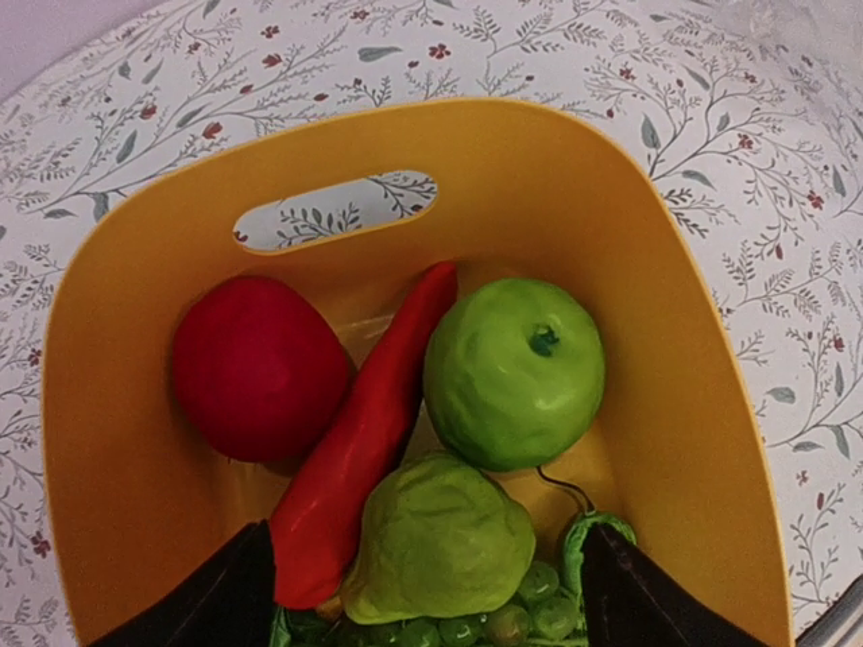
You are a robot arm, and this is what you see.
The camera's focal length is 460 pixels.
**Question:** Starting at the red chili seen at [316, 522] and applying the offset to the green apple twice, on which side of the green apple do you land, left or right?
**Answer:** right

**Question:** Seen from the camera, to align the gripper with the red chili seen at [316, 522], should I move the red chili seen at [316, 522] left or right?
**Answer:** right

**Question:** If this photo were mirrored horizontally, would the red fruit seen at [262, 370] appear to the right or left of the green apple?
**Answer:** right

